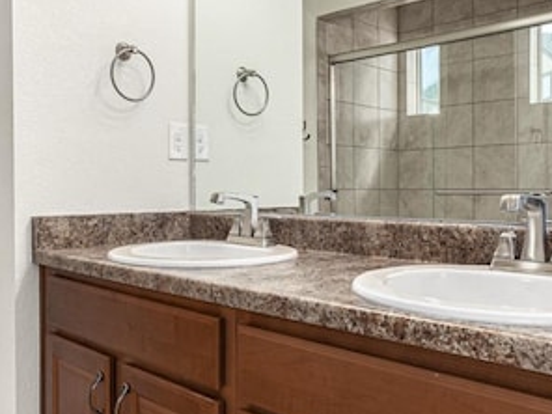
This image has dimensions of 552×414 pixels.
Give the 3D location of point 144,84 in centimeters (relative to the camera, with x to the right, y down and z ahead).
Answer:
(-42, -39, 184)

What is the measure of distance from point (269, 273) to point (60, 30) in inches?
37.8

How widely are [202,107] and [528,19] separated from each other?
3.51 ft

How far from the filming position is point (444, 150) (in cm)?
139

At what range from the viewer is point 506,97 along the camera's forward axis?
4.34 ft

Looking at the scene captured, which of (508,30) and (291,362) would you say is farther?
(508,30)

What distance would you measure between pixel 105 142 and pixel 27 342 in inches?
23.6

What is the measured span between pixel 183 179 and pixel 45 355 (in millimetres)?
695

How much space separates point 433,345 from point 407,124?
0.80 meters

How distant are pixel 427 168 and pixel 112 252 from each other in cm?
80

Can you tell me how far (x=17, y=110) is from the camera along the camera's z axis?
60.7 inches

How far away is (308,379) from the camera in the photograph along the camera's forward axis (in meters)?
0.94

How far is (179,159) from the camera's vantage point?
1.96m

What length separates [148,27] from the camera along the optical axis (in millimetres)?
1846

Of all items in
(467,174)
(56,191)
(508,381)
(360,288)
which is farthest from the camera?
(56,191)

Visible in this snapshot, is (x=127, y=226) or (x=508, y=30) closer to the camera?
(x=508, y=30)

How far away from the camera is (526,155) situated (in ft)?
4.23

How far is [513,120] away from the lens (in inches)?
51.4

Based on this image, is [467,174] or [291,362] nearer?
[291,362]

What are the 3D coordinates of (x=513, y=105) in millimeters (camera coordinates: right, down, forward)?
(528, -229, 1309)

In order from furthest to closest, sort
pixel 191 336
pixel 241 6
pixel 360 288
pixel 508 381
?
pixel 241 6, pixel 191 336, pixel 360 288, pixel 508 381

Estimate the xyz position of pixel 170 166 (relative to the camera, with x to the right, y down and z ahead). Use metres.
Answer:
(-0.35, -0.14, 1.93)

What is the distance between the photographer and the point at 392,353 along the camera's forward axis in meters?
0.84
